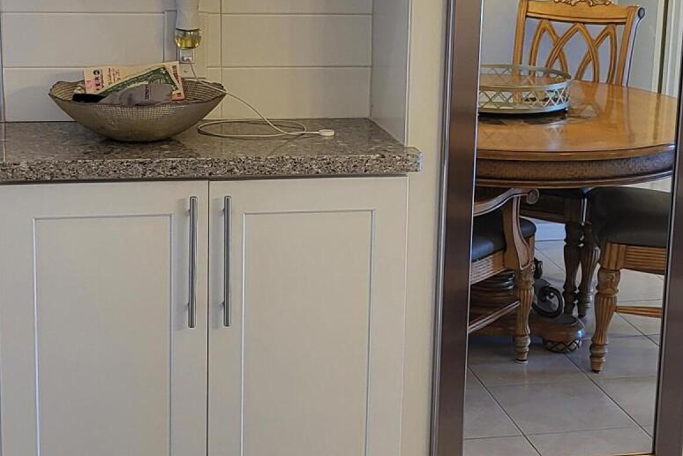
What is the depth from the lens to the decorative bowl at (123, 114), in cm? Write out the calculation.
Edge pixels: (49, 96), (225, 93)
Actual span across the line of sight ≈ 30.4 cm
Span in pixels = √((225 - 49)² + (96 - 93)²) = 176 px
Focal length ≈ 1220 px
Depth = focal length × actual span / span in pixels = 1220 × 30.4 / 176 = 210.7 cm
